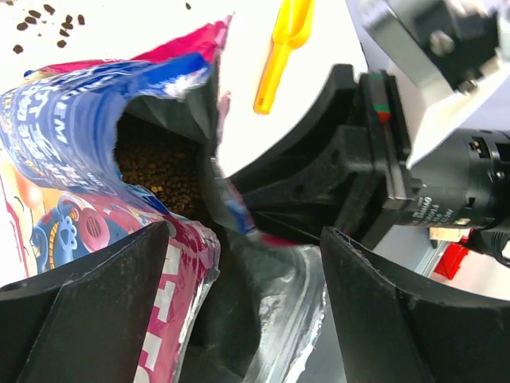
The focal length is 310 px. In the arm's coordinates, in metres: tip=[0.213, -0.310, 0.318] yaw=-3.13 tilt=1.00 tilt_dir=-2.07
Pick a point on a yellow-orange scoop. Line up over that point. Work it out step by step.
Yellow-orange scoop: at (292, 28)
Spot straight below the gripper: (109, 196)
Gap right in the image ≈ 0.259 m
Gap up in the image ≈ 0.256 m
Image right, in the arm's axes = (cos(yaw), sin(yaw)) = (cos(-3.13), sin(-3.13)) = (-1.000, -0.012)
Image up, in the arm's axes = (-sin(yaw), cos(yaw)) = (0.012, -1.000)
Move = gap right × image right + gap up × image up = 0.259 × (-1.000, -0.012) + 0.256 × (0.012, -1.000) = (-0.256, -0.259) m
Goal = tip + move = (0.213, -0.310) + (-0.256, -0.259) = (-0.043, -0.569) m
Length of the move = √((-0.256)² + (-0.259)²) = 0.364 m
Already lined up (within 0.02 m)? 0.364 ≥ 0.02, so no
